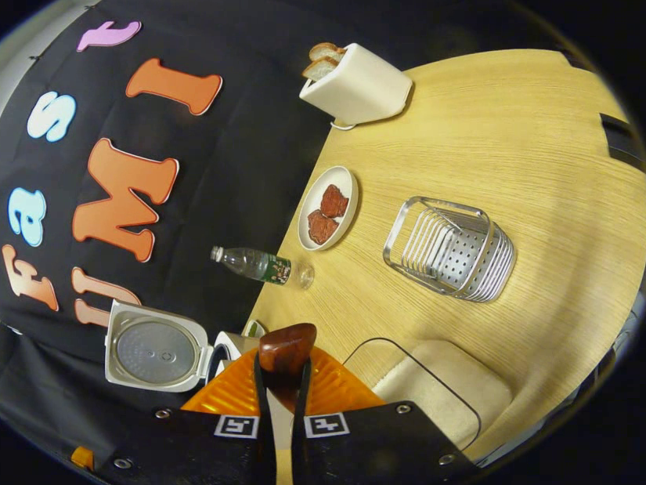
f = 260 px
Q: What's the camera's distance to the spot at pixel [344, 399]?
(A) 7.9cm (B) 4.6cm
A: A
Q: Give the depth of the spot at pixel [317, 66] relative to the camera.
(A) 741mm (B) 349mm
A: B
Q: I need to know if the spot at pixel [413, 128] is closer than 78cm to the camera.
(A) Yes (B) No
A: A
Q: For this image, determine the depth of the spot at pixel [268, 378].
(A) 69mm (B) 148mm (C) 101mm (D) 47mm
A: C
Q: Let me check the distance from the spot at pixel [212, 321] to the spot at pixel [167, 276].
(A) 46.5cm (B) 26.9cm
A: B
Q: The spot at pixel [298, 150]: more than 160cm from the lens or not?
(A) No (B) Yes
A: A
